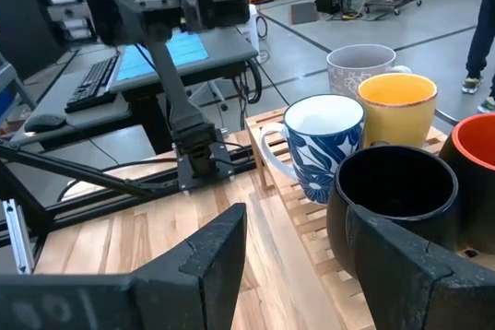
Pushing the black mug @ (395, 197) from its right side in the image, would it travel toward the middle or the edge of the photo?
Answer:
the middle
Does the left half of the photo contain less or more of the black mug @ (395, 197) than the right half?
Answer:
less
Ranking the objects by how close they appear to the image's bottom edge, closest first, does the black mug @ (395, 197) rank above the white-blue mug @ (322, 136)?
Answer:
yes
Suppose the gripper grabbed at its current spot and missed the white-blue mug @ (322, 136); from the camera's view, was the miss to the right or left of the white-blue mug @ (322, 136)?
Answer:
left
